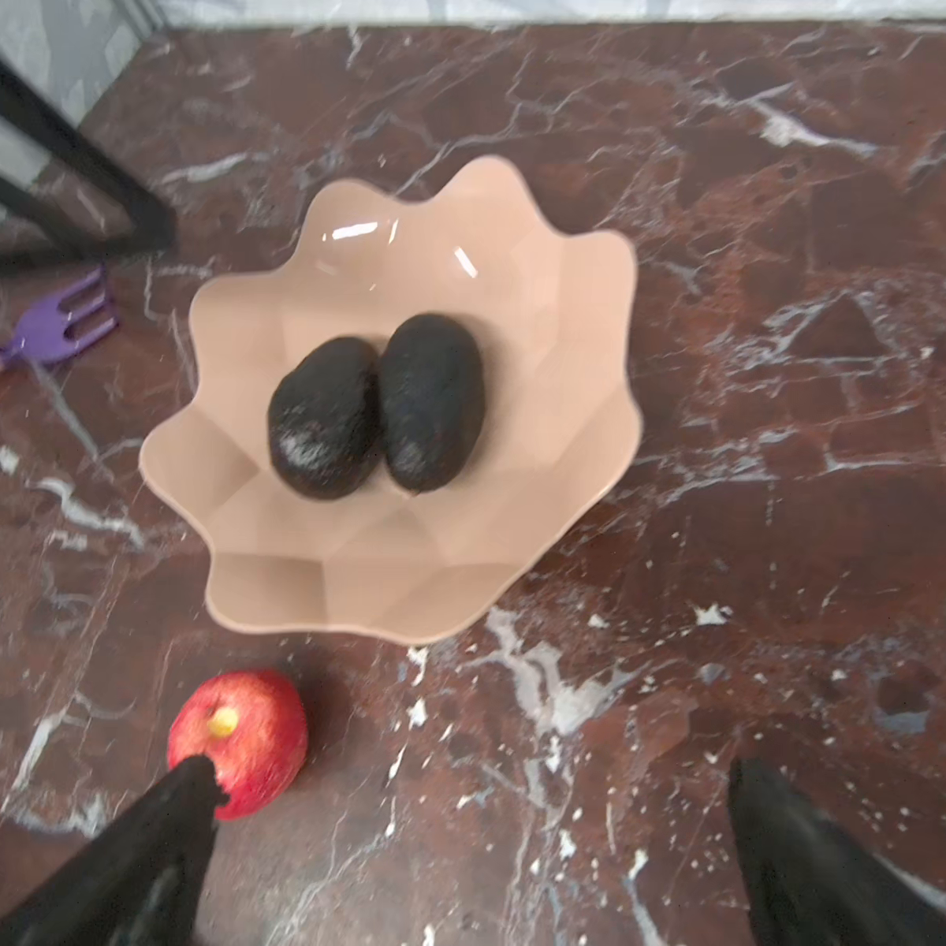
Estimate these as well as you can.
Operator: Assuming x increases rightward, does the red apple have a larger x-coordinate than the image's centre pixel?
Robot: no
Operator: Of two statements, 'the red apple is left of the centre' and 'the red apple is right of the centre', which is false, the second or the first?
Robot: the second
